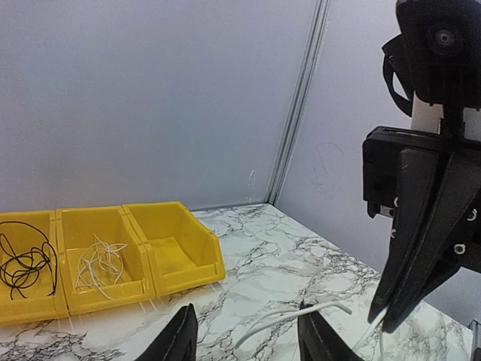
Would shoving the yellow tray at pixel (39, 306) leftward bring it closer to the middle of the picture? no
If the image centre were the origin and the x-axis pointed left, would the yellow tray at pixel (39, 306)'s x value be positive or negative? positive
